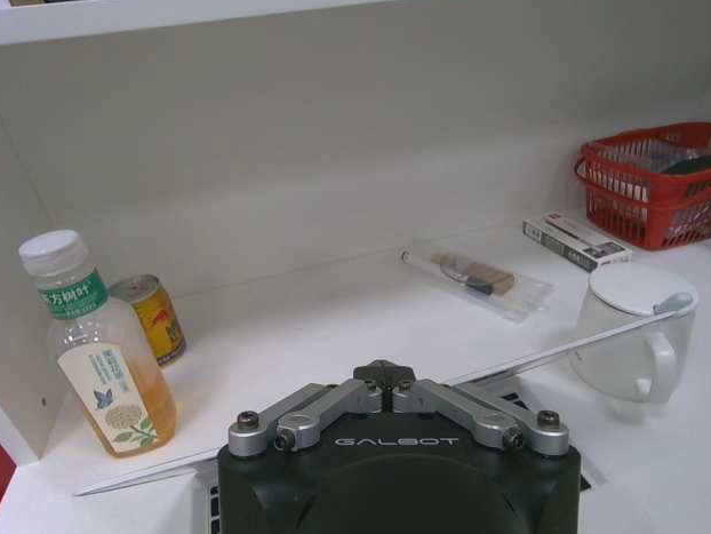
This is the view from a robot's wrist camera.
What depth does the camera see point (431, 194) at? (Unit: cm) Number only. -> 65.6
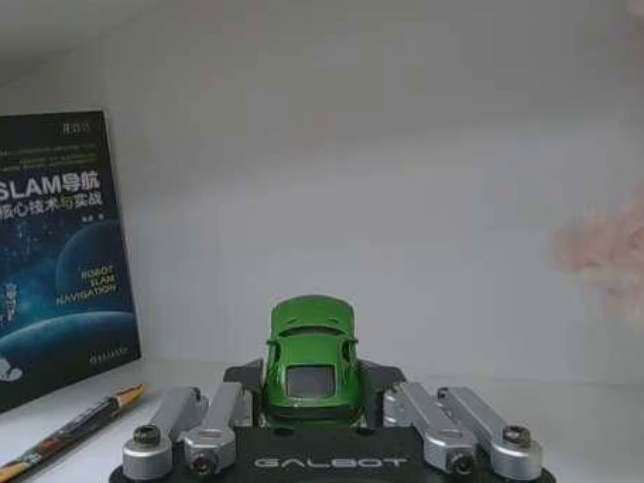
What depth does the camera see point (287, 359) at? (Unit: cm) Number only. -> 18.4
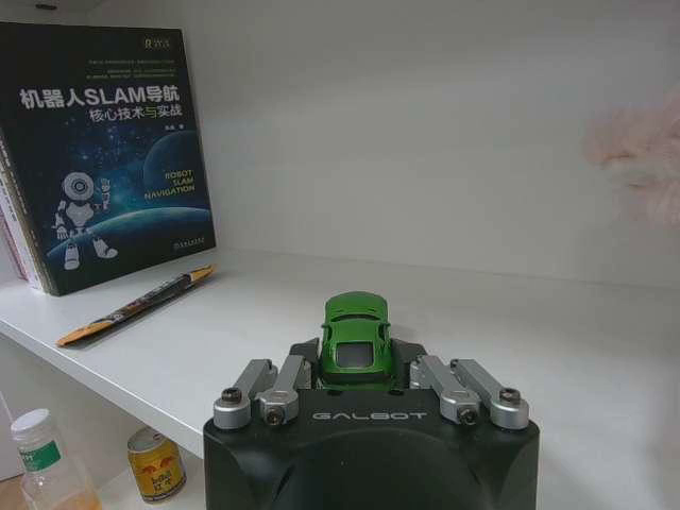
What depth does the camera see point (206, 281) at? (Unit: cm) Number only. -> 41.3
